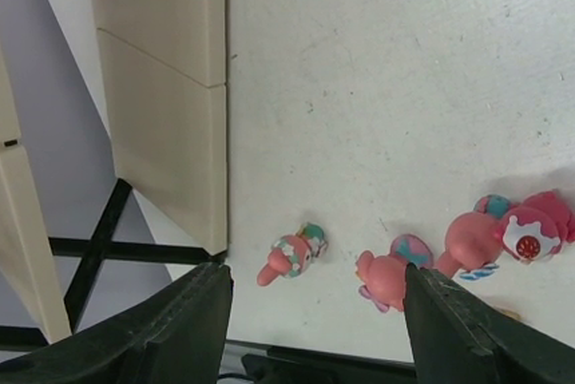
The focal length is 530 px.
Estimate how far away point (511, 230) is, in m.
0.316
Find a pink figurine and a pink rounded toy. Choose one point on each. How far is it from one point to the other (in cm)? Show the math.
Pink figurine: at (532, 232), depth ≈ 30.9 cm
Pink rounded toy: at (474, 248), depth ≈ 33.8 cm
Offset across the image ≈ 3.0 cm
Depth offset = 33.8 - 30.9 = 2.9 cm
Straight-line distance = sqrt(offset across the image^2 + depth offset^2) = sqrt(3.0^2 + 2.9^2) = 4.2 cm
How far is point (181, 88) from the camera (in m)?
0.578
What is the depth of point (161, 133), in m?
0.645
